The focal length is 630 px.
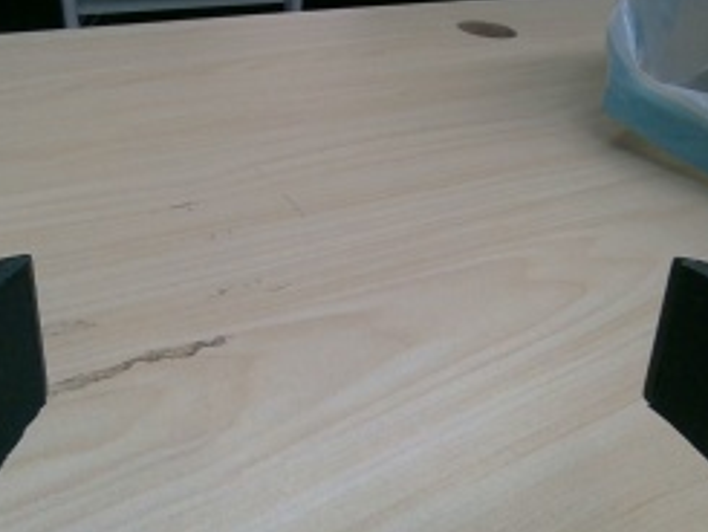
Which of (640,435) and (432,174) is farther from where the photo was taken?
(432,174)

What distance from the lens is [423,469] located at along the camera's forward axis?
17.4 cm

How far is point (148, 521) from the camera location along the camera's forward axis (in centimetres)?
15.0

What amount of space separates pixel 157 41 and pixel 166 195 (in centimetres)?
20.7

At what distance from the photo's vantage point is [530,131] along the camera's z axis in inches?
14.32

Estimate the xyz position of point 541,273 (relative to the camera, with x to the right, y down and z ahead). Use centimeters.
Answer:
(7.2, 0.2, 25.3)

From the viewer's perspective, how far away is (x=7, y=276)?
7.7 cm

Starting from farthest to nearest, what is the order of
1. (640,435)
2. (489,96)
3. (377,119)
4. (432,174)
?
(489,96) > (377,119) > (432,174) > (640,435)

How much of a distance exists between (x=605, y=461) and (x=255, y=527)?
0.323ft

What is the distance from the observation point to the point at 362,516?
0.526 ft

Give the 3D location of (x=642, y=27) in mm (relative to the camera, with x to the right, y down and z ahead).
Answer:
(151, -126, 339)

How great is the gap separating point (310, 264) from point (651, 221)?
0.162 meters

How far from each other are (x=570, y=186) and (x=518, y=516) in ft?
0.621

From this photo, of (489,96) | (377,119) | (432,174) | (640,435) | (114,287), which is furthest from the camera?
(489,96)

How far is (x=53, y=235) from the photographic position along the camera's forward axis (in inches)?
9.22

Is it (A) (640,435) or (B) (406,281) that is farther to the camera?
(B) (406,281)

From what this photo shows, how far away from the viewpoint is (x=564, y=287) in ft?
0.810

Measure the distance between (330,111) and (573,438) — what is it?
23.0 cm

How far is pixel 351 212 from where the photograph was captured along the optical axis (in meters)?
0.273

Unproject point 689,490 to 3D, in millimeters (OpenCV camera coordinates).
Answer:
(89, 60, 180)

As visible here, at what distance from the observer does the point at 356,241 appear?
0.255 metres

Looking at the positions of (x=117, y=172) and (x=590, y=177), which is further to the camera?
(x=590, y=177)
